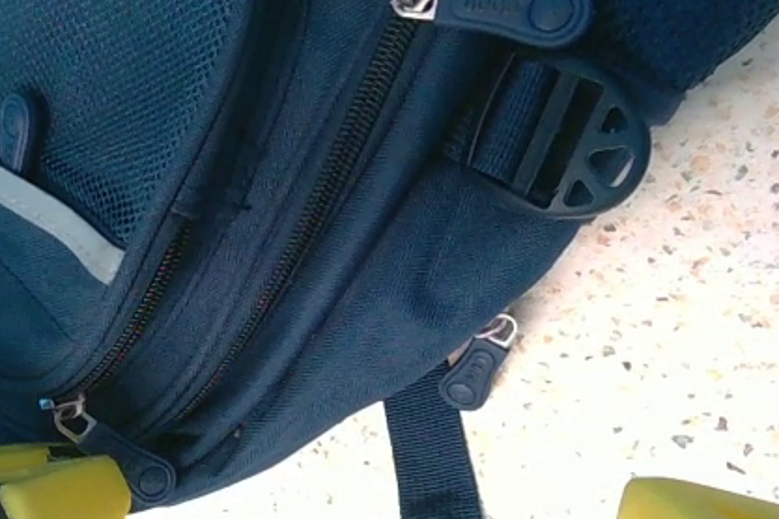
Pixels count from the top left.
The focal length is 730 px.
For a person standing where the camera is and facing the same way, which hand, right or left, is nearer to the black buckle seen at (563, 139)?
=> right
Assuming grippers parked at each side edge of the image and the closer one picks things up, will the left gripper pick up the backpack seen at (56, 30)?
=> yes
